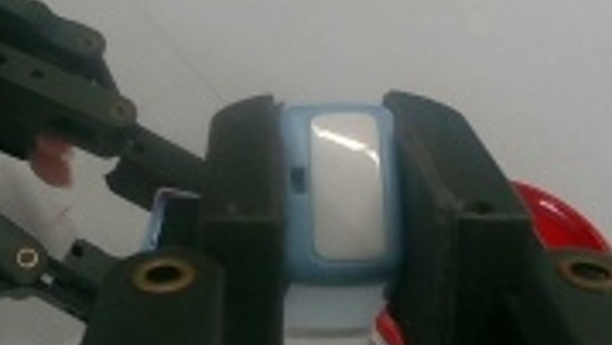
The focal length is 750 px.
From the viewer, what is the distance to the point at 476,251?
75mm

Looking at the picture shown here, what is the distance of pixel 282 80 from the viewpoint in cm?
32.2

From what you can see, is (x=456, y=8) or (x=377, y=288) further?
(x=456, y=8)

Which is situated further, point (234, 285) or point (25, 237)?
point (25, 237)

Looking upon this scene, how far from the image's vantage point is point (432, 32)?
1.102 feet

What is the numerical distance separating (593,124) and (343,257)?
0.23 m

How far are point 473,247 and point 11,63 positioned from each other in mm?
149

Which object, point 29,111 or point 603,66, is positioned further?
point 603,66

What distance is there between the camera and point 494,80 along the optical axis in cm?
31.0

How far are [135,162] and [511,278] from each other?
5.51 inches

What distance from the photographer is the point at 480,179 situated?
8.1 centimetres

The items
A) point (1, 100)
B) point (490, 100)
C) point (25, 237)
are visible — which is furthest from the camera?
point (490, 100)

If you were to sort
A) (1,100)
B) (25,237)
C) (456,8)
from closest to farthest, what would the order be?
(25,237)
(1,100)
(456,8)

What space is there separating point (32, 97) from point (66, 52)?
0.02m

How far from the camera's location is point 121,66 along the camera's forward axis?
33.7 centimetres

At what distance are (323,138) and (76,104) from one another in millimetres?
116

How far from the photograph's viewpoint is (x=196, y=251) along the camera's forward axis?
2.92 inches

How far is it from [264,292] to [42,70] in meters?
0.14

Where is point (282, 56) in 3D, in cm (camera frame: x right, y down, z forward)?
(-1.1, -5.3, 33.3)

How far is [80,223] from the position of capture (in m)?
0.27

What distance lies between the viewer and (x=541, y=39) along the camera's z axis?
1.072ft

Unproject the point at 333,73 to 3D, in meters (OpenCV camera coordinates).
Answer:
(0.011, -0.043, 0.322)

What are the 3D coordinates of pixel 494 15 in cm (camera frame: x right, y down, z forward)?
(8.6, -7.3, 34.1)
